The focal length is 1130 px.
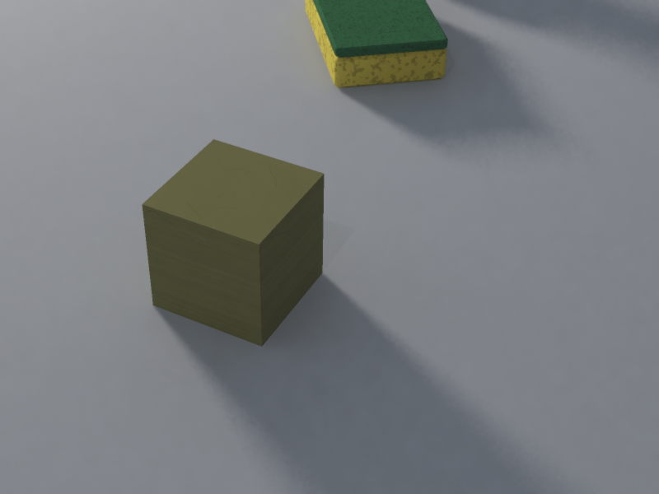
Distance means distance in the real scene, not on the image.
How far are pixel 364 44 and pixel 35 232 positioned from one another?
8.24 inches

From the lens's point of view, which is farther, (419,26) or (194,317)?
(419,26)

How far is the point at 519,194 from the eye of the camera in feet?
1.820

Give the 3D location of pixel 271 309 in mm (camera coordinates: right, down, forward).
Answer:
(-24, 26, 465)

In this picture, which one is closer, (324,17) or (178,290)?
(178,290)

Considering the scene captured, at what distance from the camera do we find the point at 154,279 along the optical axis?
1.563 ft

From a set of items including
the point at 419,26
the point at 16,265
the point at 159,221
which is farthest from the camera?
the point at 419,26

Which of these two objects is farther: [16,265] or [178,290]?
[16,265]

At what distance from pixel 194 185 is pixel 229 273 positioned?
1.60 inches

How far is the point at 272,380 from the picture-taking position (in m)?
0.453

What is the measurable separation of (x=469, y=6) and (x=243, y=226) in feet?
1.076

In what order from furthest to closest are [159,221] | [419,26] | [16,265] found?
[419,26]
[16,265]
[159,221]

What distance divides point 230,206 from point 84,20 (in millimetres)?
287

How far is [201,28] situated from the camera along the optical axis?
0.684m

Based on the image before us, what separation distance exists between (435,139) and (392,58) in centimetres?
6.1

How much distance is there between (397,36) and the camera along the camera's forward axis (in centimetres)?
62.6

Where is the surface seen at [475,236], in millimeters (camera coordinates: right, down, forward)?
(68, -5, 528)

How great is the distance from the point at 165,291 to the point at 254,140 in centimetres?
13.7

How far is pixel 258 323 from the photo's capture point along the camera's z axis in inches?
18.13

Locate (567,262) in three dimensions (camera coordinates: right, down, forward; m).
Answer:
(0.108, 0.007, 0.514)

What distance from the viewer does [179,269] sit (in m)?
0.465

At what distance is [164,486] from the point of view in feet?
1.345

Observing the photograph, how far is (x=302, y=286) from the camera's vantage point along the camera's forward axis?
19.24 inches
